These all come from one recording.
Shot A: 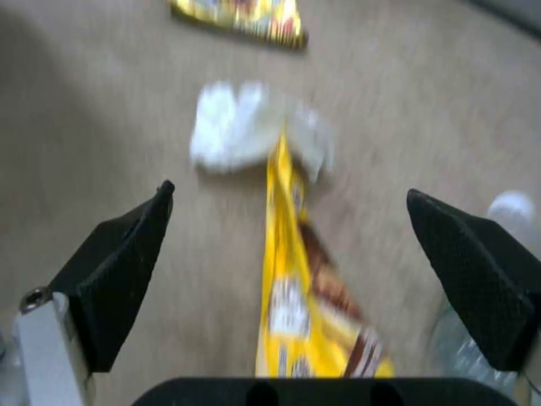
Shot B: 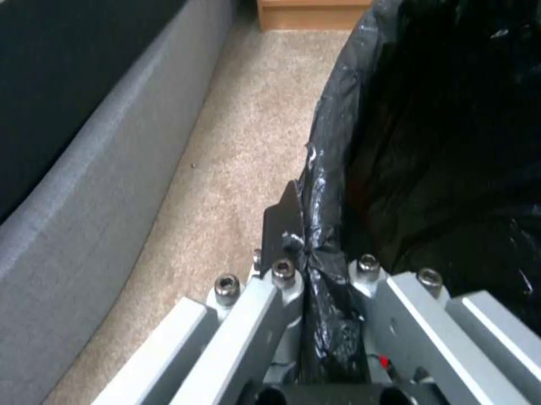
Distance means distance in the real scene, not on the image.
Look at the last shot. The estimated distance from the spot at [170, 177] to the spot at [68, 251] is 226 mm.
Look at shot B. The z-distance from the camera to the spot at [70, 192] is 339 mm.
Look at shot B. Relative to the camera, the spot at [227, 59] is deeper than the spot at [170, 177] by 210 mm.
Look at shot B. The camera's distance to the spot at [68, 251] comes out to 347 mm.
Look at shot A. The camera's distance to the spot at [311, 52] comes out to 343 mm.
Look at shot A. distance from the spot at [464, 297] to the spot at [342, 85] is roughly 260 mm
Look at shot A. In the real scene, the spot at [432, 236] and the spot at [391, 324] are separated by 86 mm, point to point.
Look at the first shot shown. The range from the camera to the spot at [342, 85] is 315 mm.
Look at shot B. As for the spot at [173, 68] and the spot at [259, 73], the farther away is the spot at [259, 73].
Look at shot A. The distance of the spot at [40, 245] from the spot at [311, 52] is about 308 mm.
